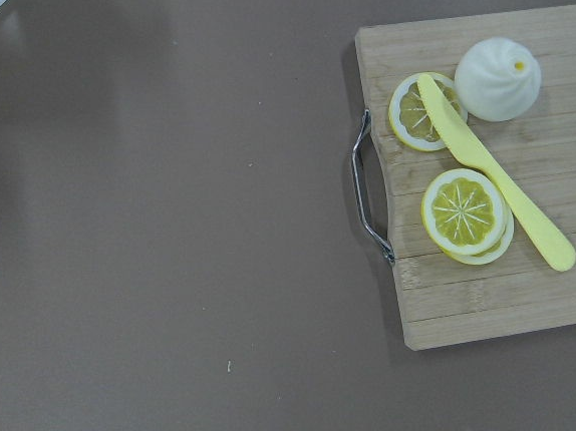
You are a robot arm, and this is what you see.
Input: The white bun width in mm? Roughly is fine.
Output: Probably around 57 millimetres.
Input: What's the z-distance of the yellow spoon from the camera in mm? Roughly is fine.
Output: Estimated at 333 millimetres.
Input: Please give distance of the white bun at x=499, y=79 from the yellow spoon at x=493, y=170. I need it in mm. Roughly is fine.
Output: approx 64 millimetres
